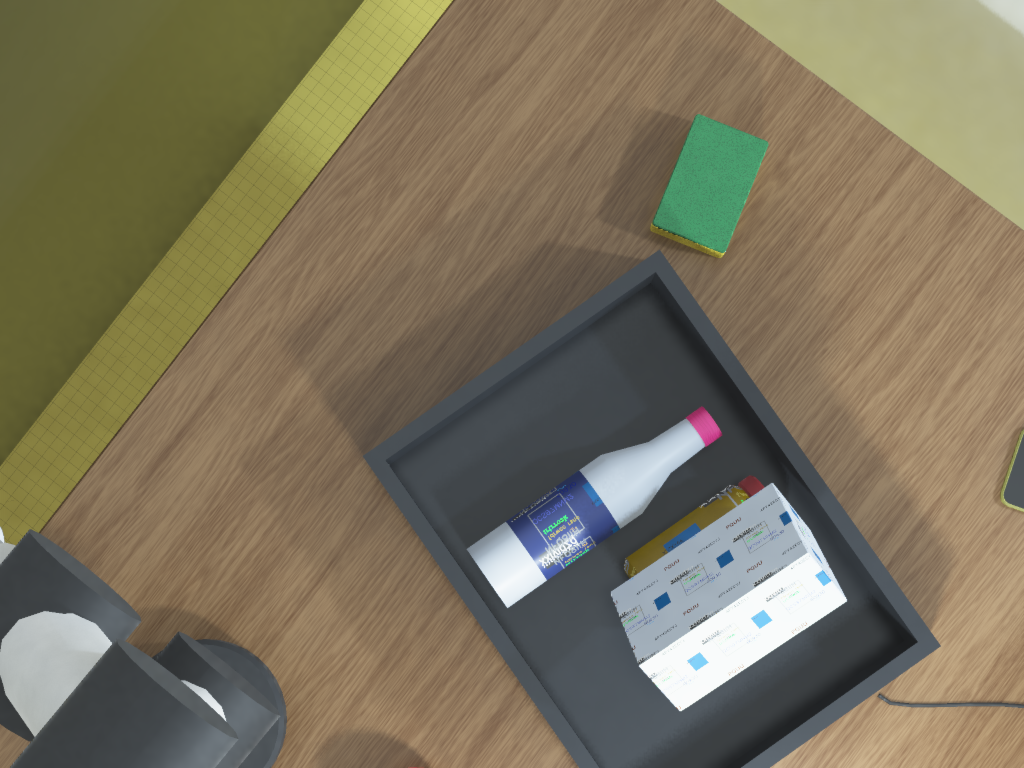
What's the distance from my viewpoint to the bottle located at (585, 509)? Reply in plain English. Maybe 2.09 m.
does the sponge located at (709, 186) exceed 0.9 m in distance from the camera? yes
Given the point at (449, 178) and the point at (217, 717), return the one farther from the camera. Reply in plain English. the point at (449, 178)
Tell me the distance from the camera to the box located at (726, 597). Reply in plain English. 1.97 m, roughly.
